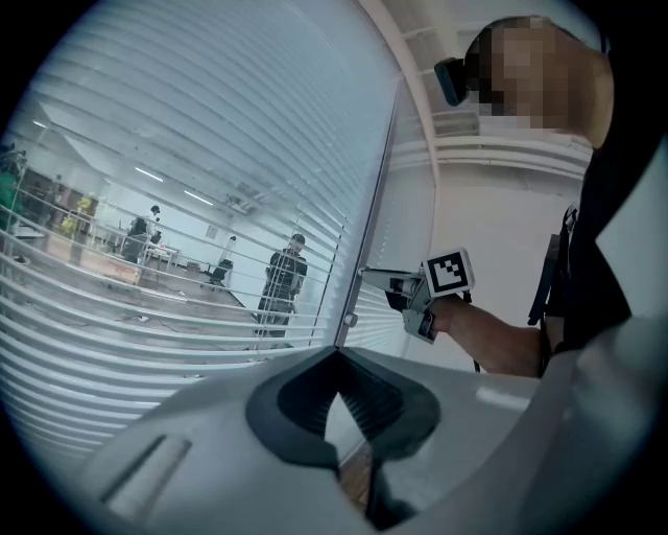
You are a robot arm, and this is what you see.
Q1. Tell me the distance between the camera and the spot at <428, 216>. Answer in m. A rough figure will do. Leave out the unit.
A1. 1.18

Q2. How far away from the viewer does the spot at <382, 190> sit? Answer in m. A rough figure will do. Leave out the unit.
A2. 0.41

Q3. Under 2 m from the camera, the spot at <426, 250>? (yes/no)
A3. Yes.

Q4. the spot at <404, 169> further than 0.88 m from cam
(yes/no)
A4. No.

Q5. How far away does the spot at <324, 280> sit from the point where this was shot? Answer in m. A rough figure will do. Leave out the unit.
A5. 0.32

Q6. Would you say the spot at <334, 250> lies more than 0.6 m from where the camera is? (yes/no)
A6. No.

